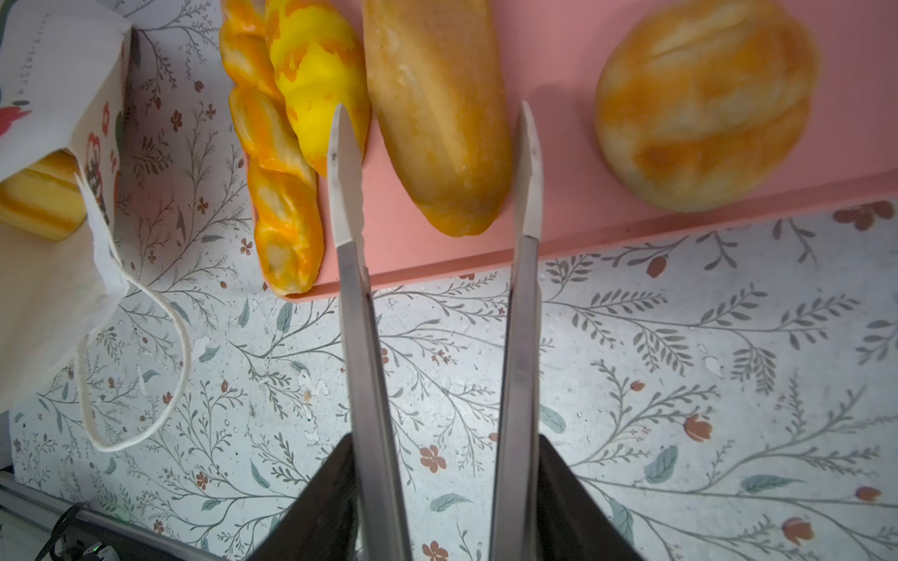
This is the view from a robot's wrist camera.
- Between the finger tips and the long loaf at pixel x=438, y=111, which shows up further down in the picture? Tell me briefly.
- The finger tips are further down in the picture.
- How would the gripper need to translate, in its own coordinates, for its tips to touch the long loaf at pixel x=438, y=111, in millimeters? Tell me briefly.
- The long loaf at pixel x=438, y=111 is 2 millimeters left, 85 millimeters up and 95 millimeters forward.
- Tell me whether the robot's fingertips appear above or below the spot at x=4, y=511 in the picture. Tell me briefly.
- The robot's fingertips appear above the spot at x=4, y=511 in the picture.
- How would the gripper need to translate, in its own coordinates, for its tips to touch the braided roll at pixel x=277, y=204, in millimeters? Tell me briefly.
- The braided roll at pixel x=277, y=204 is 110 millimeters left, 32 millimeters up and 145 millimeters forward.
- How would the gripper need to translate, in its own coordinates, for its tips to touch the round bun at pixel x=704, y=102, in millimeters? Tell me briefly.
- The round bun at pixel x=704, y=102 is 96 millimeters right, 88 millimeters up and 66 millimeters forward.
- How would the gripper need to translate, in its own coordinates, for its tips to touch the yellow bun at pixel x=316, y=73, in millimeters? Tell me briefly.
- The yellow bun at pixel x=316, y=73 is 74 millimeters left, 103 millimeters up and 152 millimeters forward.
